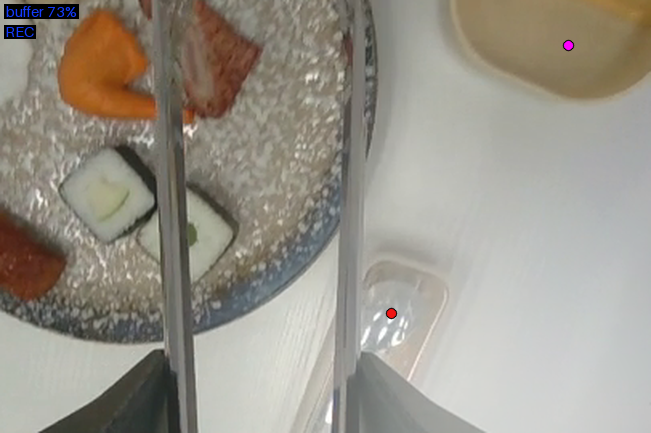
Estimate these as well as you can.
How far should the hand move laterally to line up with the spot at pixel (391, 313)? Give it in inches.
About 2.7 inches to the right.
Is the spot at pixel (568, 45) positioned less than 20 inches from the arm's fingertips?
yes
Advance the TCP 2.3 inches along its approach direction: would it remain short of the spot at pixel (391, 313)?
yes
